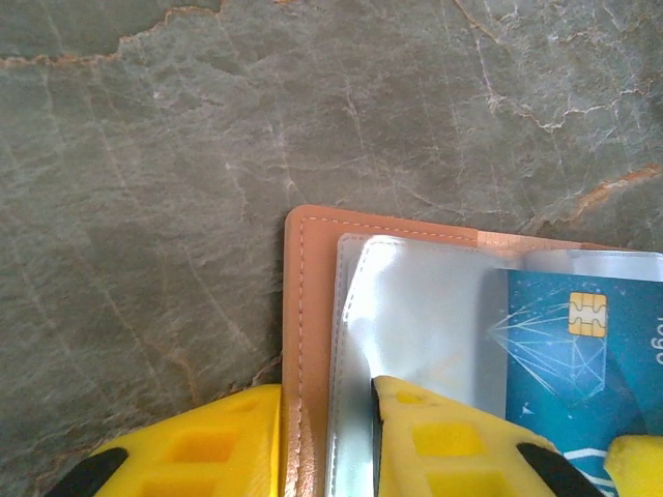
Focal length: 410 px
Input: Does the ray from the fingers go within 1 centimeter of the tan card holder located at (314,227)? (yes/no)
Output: No
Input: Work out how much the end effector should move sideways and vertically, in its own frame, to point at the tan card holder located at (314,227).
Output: It's 0.4 centimeters to the left and 3.4 centimeters up.
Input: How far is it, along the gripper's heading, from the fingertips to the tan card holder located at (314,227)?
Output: About 2.1 centimeters along the axis.
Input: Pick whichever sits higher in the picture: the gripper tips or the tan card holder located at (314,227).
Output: The tan card holder located at (314,227) is higher in the picture.
